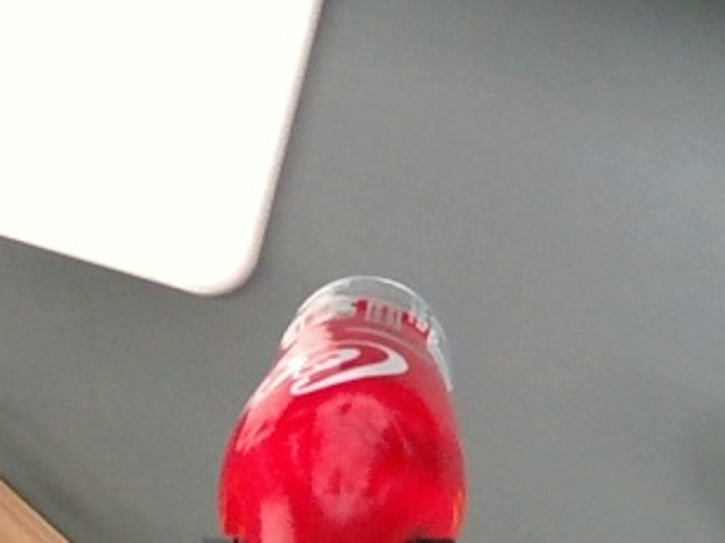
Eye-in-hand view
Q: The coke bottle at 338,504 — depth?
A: approximately 14.5 centimetres
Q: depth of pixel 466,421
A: approximately 57.3 centimetres
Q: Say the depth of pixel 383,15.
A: approximately 53.2 centimetres
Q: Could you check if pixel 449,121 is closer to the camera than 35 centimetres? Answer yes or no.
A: no
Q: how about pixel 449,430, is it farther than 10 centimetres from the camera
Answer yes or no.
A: yes
